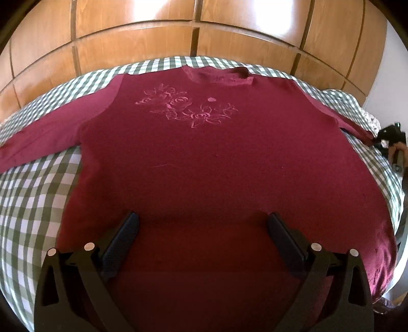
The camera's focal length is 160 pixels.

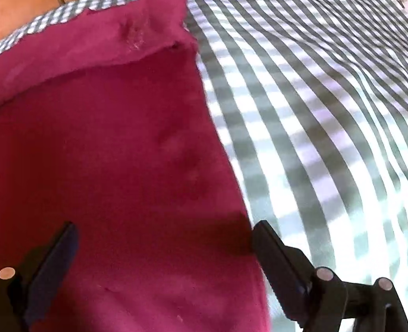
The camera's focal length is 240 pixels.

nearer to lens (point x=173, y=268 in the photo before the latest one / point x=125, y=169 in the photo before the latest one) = point x=173, y=268 in the photo before the latest one
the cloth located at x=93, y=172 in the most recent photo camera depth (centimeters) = 14.9
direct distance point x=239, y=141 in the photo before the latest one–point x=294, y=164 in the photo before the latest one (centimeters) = 6.5
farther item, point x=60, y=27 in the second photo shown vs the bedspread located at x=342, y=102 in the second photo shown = point x=60, y=27 in the second photo shown
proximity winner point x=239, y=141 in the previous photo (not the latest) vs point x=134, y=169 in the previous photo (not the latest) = point x=134, y=169 in the previous photo (not the latest)
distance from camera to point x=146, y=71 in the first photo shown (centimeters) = 29.3
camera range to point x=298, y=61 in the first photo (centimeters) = 41.8
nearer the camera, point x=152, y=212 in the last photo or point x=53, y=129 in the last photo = point x=152, y=212 in the last photo
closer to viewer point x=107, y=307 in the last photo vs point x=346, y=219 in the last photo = point x=107, y=307 in the last photo
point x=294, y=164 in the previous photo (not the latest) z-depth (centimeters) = 14.8
